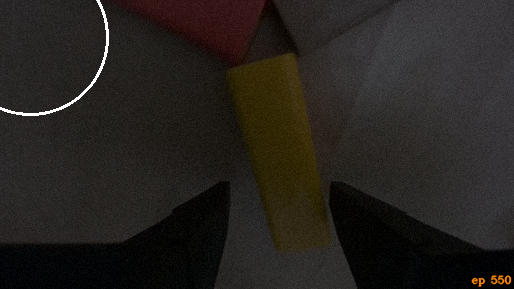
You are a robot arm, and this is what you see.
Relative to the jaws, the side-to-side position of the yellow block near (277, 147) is 0.4 cm left.
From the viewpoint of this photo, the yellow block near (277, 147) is 8.9 cm away.
